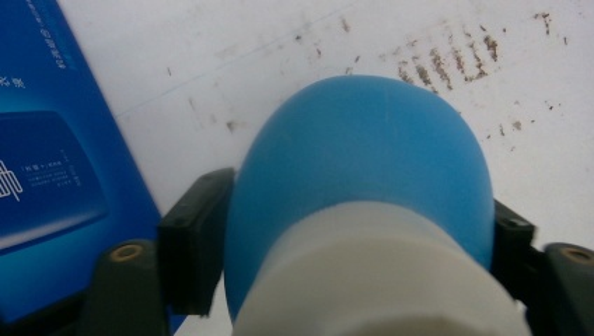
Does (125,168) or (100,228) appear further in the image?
(125,168)

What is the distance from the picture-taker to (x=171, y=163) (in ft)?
0.75

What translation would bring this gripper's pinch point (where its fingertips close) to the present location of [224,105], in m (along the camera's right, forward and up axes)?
(-0.061, 0.103, 0.052)

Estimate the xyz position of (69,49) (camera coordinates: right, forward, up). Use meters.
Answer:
(-0.155, 0.205, 0.081)

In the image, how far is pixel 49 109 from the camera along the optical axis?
172mm

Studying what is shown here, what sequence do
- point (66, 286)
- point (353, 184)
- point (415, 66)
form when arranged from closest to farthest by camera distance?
point (353, 184) < point (66, 286) < point (415, 66)

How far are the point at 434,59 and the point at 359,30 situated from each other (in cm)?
5.3

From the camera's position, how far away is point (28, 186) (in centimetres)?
14.5

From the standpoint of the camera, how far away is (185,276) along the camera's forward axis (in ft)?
0.24

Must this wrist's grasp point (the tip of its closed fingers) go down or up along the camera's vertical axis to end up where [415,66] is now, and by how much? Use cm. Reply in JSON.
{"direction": "up", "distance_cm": 7.5}

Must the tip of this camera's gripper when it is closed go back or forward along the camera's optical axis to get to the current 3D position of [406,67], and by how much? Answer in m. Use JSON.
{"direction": "forward", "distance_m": 0.088}

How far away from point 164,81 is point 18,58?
0.253ft

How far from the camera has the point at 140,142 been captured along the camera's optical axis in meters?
0.23

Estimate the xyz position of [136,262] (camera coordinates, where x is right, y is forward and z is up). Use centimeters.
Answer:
(-3.4, 6.4, -2.0)

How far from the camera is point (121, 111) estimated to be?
223 millimetres

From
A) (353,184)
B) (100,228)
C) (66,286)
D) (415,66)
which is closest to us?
(353,184)

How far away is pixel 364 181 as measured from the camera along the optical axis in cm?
7.1

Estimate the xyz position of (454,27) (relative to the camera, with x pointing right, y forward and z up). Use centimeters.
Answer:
(10.1, 19.5, 9.1)

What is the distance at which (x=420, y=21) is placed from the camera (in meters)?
0.20

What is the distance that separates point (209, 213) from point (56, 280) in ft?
0.39

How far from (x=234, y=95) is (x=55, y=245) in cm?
13.4

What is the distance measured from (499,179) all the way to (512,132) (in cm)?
3.3

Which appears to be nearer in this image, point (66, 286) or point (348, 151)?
point (348, 151)

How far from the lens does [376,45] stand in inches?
7.90

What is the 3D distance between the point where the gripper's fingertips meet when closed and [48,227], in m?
0.14

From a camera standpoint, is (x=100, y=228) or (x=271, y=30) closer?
(x=100, y=228)

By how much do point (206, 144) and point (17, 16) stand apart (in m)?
0.13
